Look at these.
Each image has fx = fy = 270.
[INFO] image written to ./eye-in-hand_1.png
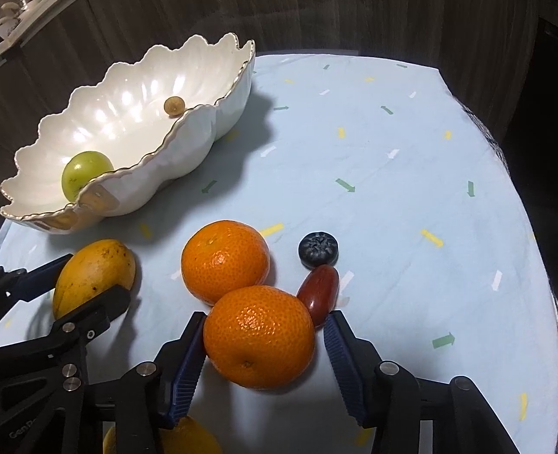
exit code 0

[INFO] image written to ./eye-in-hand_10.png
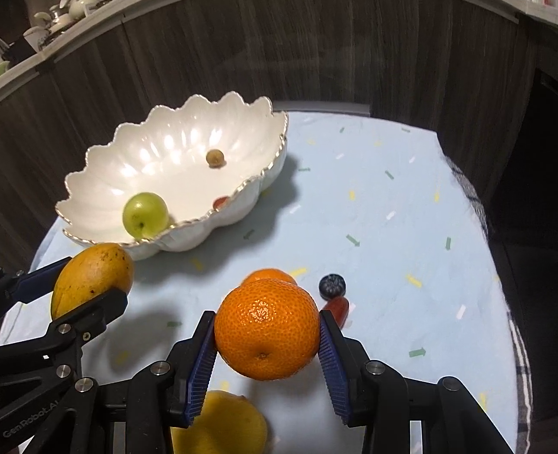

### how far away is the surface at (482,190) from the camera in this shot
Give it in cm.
62.1

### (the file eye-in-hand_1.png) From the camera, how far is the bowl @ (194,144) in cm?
15.2

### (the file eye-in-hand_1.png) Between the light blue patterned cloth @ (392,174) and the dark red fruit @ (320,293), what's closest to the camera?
dark red fruit

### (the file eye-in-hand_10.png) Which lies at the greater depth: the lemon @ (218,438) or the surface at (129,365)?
surface at (129,365)

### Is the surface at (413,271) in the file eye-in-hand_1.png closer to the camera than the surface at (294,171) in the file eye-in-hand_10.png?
yep

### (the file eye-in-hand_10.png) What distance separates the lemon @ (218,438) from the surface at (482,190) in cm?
85.1

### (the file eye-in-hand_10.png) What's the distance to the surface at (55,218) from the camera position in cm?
69.0

